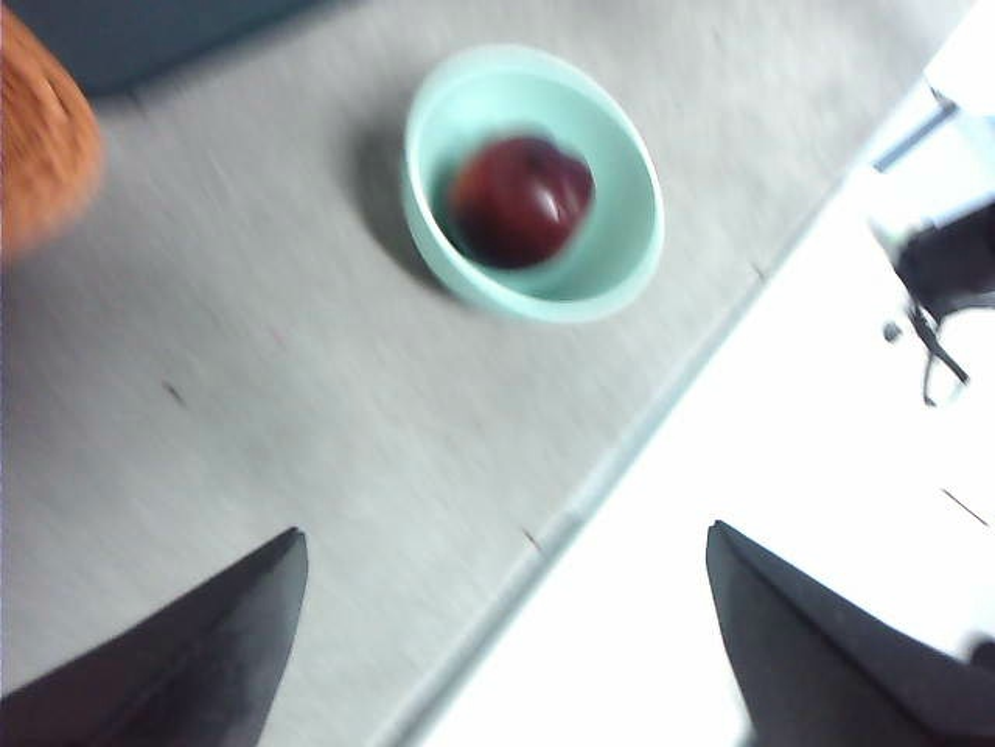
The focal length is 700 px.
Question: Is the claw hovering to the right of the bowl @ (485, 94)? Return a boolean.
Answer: True

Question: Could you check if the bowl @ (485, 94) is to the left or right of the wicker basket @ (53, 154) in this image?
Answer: Right.

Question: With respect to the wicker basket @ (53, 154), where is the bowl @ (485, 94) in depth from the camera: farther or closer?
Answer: Farther.

